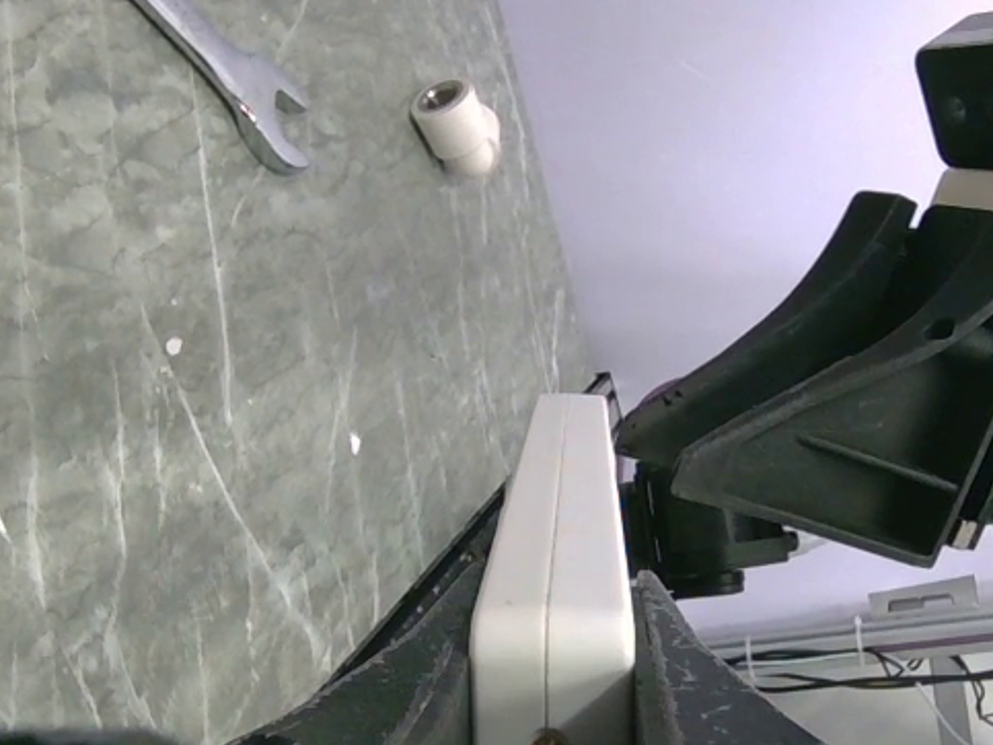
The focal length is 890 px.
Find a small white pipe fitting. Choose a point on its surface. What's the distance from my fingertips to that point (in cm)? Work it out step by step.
Where the fingertips would meet: at (569, 583), depth ≈ 14.9 cm
Small white pipe fitting: at (453, 118), depth ≈ 49.8 cm
Ahead = object depth - fingertip depth = 49.8 - 14.9 = 34.9 cm
Right of the fingertips ≈ -8.0 cm
Down from the fingertips ≈ -22.0 cm
Distance = sqrt(ahead^2 + right^2 + down^2) = sqrt(34.9^2 + (-8.0)^2 + (-22.0)^2) = 42.0 cm
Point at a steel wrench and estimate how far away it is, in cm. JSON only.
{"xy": [241, 73], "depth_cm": 33.7}
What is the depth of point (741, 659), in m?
0.870
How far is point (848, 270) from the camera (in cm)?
27.5
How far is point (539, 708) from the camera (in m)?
0.101
